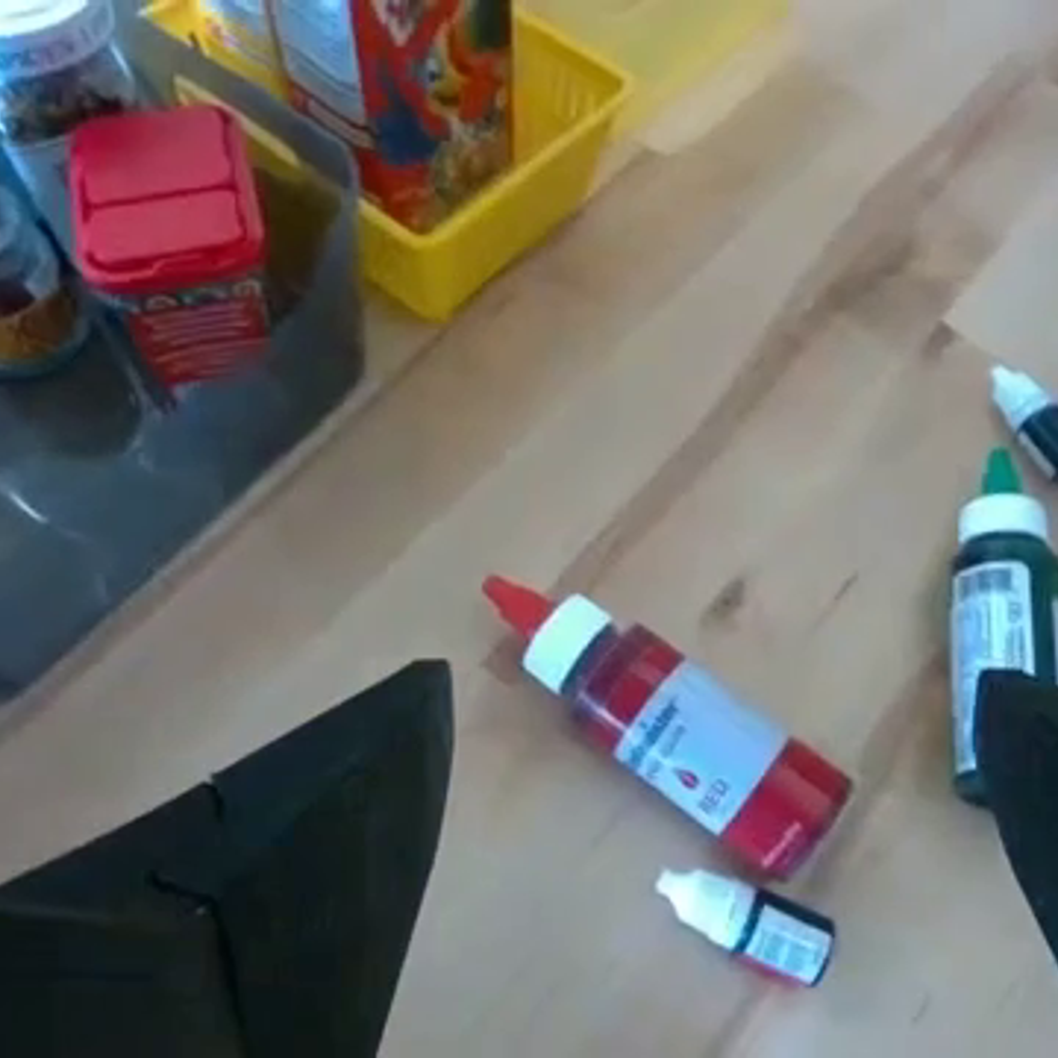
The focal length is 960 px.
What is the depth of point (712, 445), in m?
0.338
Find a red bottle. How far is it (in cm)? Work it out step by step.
Location: (745, 777)
Edges: (487, 579), (821, 839)
Span in pixels = sqrt((821 - 487)**2 + (839 - 579)**2) = 423 px
Real span ~ 11.9 cm
Distance = focal length * real span / span in pixels = 960 * 11.9 / 423 = 27.0 cm
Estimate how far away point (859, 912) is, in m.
0.268
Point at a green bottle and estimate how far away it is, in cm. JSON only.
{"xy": [1006, 571], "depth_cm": 28.8}
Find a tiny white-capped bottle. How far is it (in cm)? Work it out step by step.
Location: (777, 936)
Edges: (656, 883), (831, 960)
Span in pixels = sqrt((831 - 656)**2 + (960 - 883)**2) = 191 px
Real span ~ 4.9 cm
Distance = focal length * real span / span in pixels = 960 * 4.9 / 191 = 24.6 cm
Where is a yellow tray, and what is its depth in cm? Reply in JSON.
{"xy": [436, 265], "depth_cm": 31.5}
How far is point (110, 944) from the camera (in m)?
0.048
